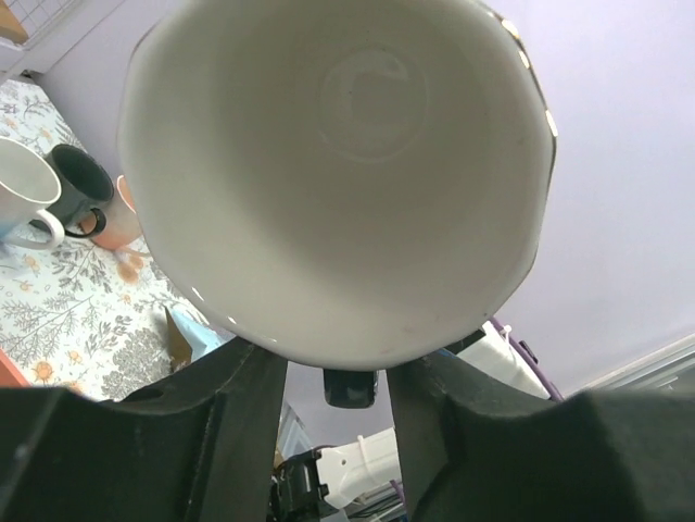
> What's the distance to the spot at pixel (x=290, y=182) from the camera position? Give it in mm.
about 117 millimeters
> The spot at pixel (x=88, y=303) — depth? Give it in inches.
about 22 inches
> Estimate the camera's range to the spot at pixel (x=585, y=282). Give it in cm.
about 74 centimeters
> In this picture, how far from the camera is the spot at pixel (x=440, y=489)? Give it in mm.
about 70 millimeters
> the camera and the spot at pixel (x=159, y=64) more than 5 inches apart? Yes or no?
no
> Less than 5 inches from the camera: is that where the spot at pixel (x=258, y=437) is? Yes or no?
yes
